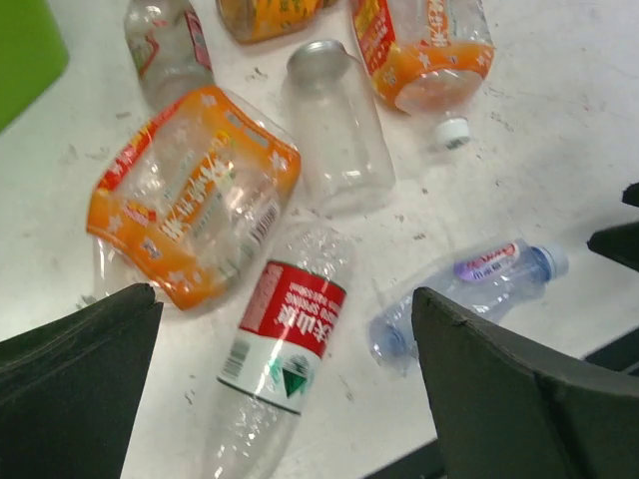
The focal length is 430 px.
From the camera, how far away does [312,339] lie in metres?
0.29

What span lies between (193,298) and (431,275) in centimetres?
20.8

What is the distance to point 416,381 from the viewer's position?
35.9cm

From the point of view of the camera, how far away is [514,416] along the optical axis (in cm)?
7.9

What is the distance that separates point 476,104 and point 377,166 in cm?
17.9

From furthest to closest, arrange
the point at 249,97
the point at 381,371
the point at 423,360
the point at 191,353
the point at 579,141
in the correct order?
the point at 579,141, the point at 249,97, the point at 381,371, the point at 191,353, the point at 423,360

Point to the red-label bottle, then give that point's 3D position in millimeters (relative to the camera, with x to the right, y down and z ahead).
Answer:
(291, 323), at (-19, 56, 286)

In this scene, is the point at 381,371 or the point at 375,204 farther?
the point at 375,204

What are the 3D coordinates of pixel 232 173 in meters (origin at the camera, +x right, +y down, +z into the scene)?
(-0.061, -0.046, 0.300)

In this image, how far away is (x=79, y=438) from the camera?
0.307ft

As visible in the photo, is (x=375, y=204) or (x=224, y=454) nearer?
(x=224, y=454)

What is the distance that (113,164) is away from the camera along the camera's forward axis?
0.30 metres

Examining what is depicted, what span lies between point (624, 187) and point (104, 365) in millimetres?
518

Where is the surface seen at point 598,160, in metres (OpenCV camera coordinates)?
(0.289, -0.082, 0.460)

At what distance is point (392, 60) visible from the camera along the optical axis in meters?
0.36

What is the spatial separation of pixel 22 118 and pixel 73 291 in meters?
0.15

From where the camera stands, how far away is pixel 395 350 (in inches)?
13.11

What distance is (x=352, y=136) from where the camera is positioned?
1.102ft
